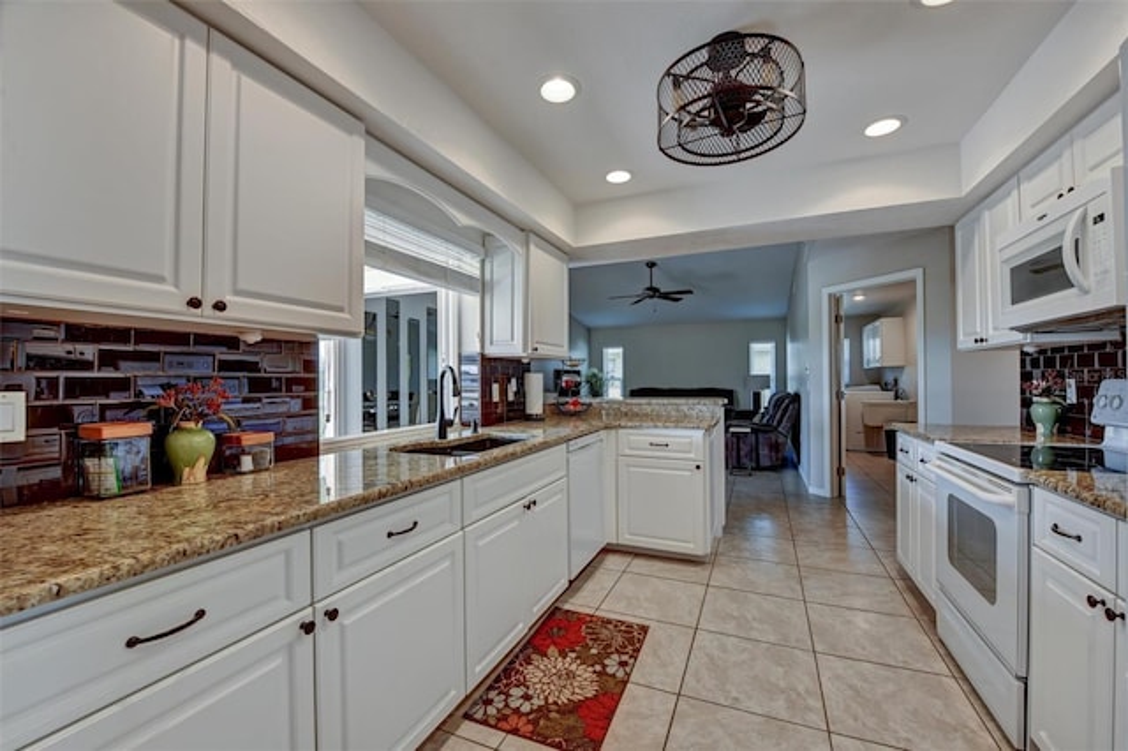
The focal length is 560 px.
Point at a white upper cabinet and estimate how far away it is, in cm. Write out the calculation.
Position in the image: (282, 198)
Edge pixels: (251, 53), (304, 328)
Apparent size = sqrt((304 - 251)^2 + (328 - 53)^2) = 280 px
Real size ≈ 73.6 cm
Distance = focal length * real size / apparent size = 560 * 73.6 / 280 = 147.2 cm
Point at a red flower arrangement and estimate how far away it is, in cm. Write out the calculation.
Position in the image: (196, 401)
Edge pixels: (157, 401), (230, 397)
Apparent size = sqrt((230 - 157)^2 + (401 - 397)^2) = 73 px
Real size ≈ 18.9 cm
Distance = focal length * real size / apparent size = 560 * 18.9 / 73 = 145.0 cm
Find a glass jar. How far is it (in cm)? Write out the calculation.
Position in the image: (113, 459)
Edge pixels: (81, 490), (148, 423)
Apparent size = sqrt((148 - 81)^2 + (490 - 423)^2) = 95 px
Real size ≈ 21.5 cm
Distance = focal length * real size / apparent size = 560 * 21.5 / 95 = 126.7 cm
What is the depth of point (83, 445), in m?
1.255
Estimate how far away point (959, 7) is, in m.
1.656
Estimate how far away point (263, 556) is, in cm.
109.9
